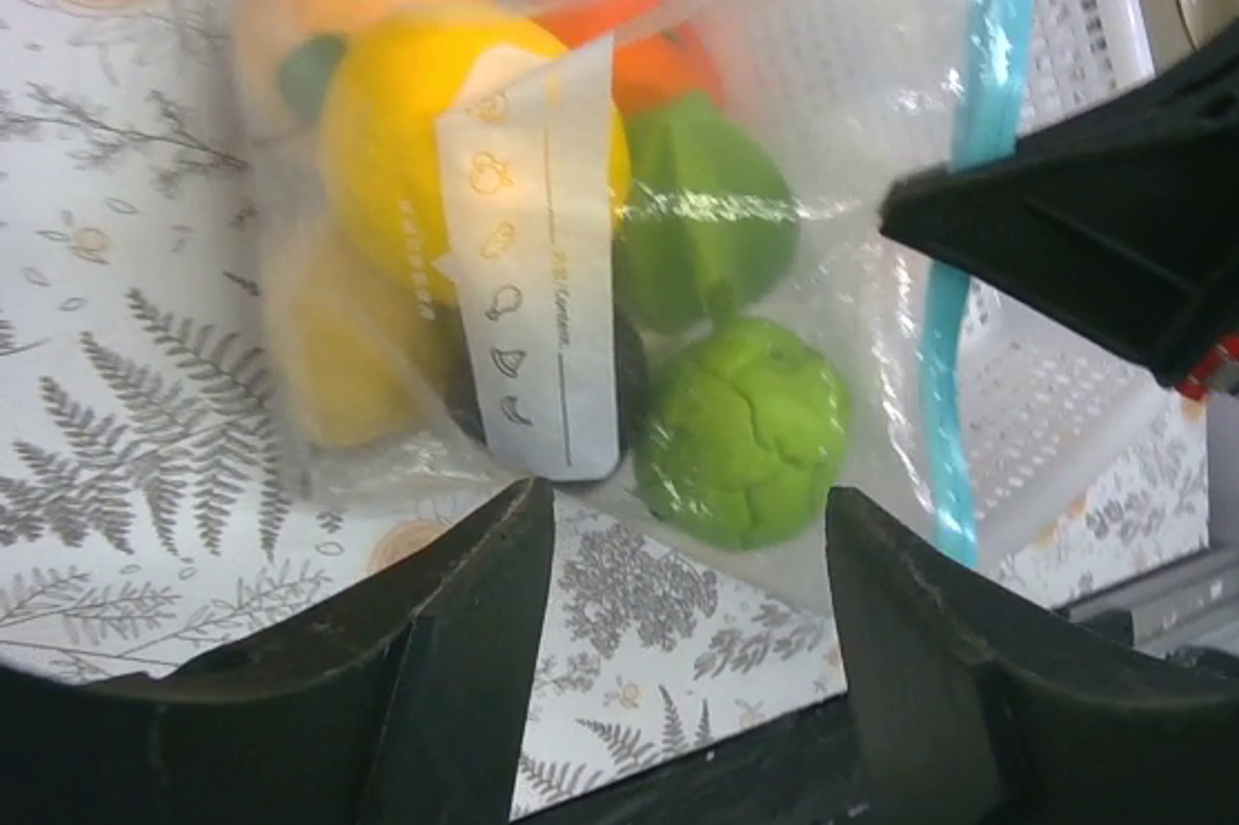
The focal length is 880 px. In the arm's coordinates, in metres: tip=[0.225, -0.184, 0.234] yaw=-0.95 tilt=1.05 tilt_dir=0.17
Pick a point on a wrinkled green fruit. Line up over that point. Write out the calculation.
Wrinkled green fruit: pixel (708, 230)
Spot straight below the gripper: (353, 458)
Error right in the image ≈ 0.048 m
Error up in the image ≈ 0.063 m
Image right, in the arm's axes = (cos(yaw), sin(yaw)) = (cos(-0.95), sin(-0.95)) = (0.582, -0.813)
Image up, in the arm's axes = (-sin(yaw), cos(yaw)) = (0.813, 0.582)
Move = error right * image right + error up * image up = 0.048 * (0.582, -0.813) + 0.063 * (0.813, 0.582) = (0.079, -0.002) m
New position = tip + move = (0.225, -0.184) + (0.079, -0.002) = (0.304, -0.186) m
Length of the move = sqrt(0.079^2 + (-0.002)^2) = 0.079 m
Lined up before moving (within 0.02 m)? 0.079 >= 0.02, so no
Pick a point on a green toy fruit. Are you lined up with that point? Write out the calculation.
Green toy fruit: pixel (744, 436)
Spot straight below the gripper: (353, 458)
Error right in the image ≈ 0.076 m
Error up in the image ≈ 0.010 m
Image right, in the arm's axes = (cos(yaw), sin(yaw)) = (cos(-0.95), sin(-0.95)) = (0.582, -0.813)
Image up, in the arm's axes = (-sin(yaw), cos(yaw)) = (0.813, 0.582)
Move = error right * image right + error up * image up = 0.076 * (0.582, -0.813) + 0.010 * (0.813, 0.582) = (0.052, -0.056) m
New position = tip + move = (0.225, -0.184) + (0.052, -0.056) = (0.277, -0.240) m
Length of the move = sqrt(0.052^2 + (-0.056)^2) = 0.076 m
Lined up (within 0.02 m)? 0.076 >= 0.02, so no
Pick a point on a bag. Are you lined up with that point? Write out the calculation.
Bag: pixel (575, 158)
Spot straight below the gripper: (353, 458)
Error right in the image ≈ 0.010 m
Error up in the image ≈ 0.075 m
Image right, in the arm's axes = (cos(yaw), sin(yaw)) = (cos(-0.95), sin(-0.95)) = (0.582, -0.813)
Image up, in the arm's axes = (-sin(yaw), cos(yaw)) = (0.813, 0.582)
Move = error right * image right + error up * image up = 0.010 * (0.582, -0.813) + 0.075 * (0.813, 0.582) = (0.067, 0.036) m
New position = tip + move = (0.225, -0.184) + (0.067, 0.036) = (0.292, -0.148) m
Length of the move = sqrt(0.067^2 + 0.036^2) = 0.076 m
Lined up (within 0.02 m)? 0.076 >= 0.02, so no
